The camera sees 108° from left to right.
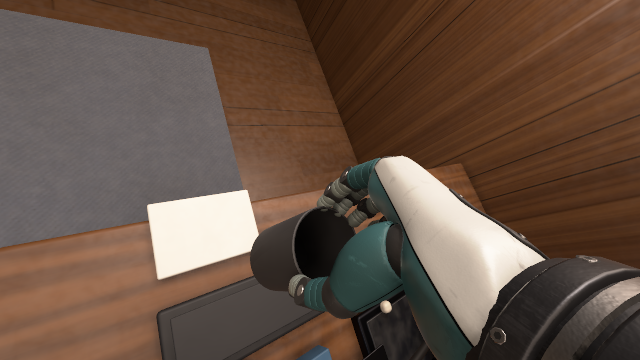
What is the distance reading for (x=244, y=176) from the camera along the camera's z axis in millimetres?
1453

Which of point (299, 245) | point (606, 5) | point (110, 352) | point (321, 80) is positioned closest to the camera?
point (299, 245)

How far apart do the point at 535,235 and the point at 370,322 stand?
1.047 meters

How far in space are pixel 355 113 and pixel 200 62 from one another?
3.958 ft

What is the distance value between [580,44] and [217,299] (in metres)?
1.575

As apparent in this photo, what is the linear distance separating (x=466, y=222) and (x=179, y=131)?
1546 millimetres

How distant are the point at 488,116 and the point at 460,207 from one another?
1.455m

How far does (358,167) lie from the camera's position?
0.166 metres

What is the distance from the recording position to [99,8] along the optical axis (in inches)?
54.19

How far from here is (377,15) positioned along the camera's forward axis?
1691 mm

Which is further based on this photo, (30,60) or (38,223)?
(30,60)

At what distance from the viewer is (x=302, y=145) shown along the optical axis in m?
1.786

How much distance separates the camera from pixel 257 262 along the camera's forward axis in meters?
0.225

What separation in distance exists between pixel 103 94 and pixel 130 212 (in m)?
0.652

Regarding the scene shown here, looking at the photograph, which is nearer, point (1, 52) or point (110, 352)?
point (110, 352)

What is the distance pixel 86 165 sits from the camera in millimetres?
1063

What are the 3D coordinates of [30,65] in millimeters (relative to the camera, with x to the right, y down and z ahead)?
(-1360, -538, 1093)

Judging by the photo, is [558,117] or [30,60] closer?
[558,117]

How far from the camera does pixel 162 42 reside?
148.4 centimetres

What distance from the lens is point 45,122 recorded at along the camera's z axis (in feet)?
3.428

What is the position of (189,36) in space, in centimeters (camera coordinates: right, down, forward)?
(-91.2, -100.3, 162.6)

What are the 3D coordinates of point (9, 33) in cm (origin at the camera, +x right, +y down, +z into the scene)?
(-146.4, -69.1, 109.7)

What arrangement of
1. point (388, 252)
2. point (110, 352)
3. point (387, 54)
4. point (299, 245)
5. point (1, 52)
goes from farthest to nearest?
1. point (387, 54)
2. point (1, 52)
3. point (110, 352)
4. point (299, 245)
5. point (388, 252)
